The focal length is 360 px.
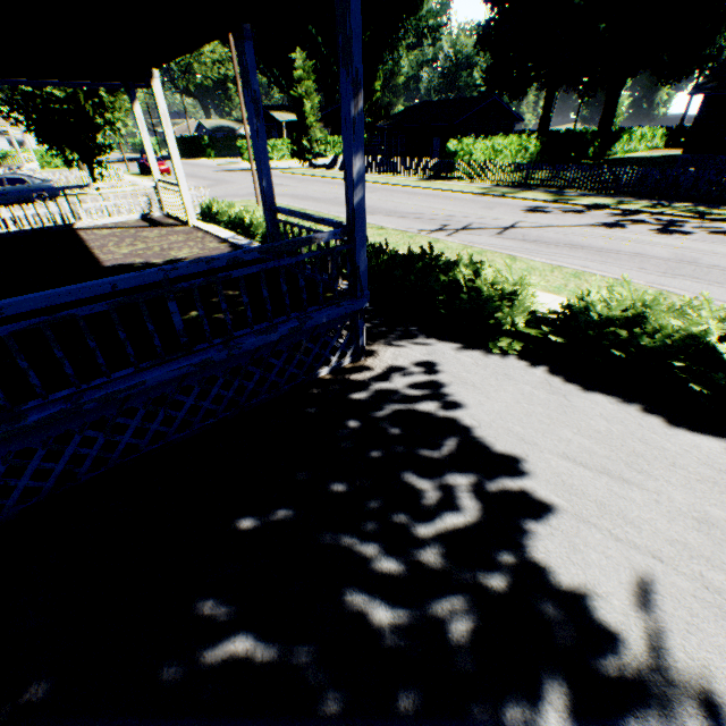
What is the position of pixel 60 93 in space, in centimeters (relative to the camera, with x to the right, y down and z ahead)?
(-1090, -972, 1309)

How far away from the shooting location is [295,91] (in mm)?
33062

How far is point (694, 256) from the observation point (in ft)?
32.2

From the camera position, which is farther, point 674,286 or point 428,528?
point 674,286

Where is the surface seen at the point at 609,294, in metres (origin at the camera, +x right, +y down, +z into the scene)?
(3.91, -1.09, 5.75)

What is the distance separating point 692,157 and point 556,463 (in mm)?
33168

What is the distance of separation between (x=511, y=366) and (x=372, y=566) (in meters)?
3.75

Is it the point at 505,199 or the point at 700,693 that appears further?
the point at 505,199

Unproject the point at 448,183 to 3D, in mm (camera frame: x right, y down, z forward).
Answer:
(5530, -11609, 23438)

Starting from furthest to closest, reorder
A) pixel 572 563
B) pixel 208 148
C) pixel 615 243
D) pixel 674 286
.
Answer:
pixel 208 148 → pixel 615 243 → pixel 674 286 → pixel 572 563

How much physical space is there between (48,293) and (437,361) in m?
4.78

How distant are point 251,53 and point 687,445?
7.82 metres

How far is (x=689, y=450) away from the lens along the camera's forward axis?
4.10 m

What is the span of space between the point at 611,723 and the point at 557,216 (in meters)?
16.1

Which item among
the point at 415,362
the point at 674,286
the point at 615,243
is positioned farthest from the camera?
the point at 615,243

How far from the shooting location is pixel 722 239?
1109 centimetres

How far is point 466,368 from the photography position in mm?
5641

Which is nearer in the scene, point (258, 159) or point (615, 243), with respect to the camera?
point (258, 159)

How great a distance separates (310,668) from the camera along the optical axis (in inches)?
100

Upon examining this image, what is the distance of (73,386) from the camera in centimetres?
381

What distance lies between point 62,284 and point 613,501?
8.83 meters

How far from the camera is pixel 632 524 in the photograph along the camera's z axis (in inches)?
133

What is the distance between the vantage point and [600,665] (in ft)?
8.23
